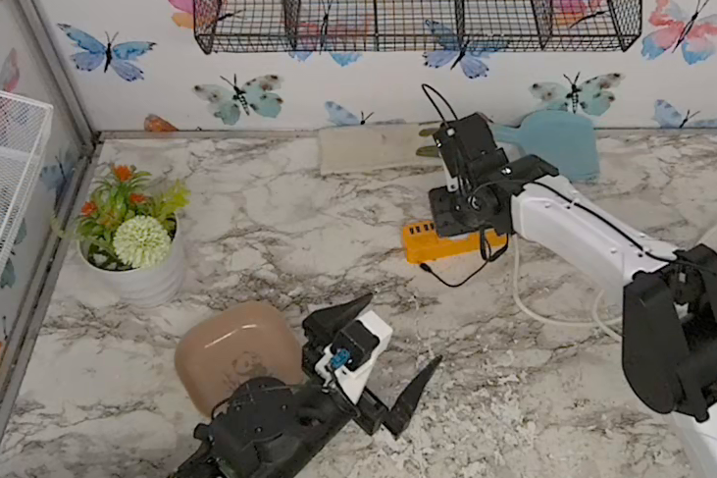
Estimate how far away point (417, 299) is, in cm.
103.4
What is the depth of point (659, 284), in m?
0.619
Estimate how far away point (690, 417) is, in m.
0.629
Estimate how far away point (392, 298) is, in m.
1.036
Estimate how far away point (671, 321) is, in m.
0.615
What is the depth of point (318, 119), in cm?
125.6
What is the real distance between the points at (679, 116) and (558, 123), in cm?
20.9
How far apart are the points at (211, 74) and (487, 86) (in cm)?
44.5
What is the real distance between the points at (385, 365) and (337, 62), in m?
0.485
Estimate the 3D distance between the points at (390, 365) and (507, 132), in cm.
44.7
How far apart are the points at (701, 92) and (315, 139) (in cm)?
63.7
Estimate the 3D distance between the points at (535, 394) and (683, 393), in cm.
33.9
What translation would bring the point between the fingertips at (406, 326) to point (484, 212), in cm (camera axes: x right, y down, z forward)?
8.1, -11.8, 0.4
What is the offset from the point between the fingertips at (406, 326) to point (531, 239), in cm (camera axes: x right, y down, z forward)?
13.0, -9.0, 0.3
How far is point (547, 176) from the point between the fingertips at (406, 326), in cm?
21.5
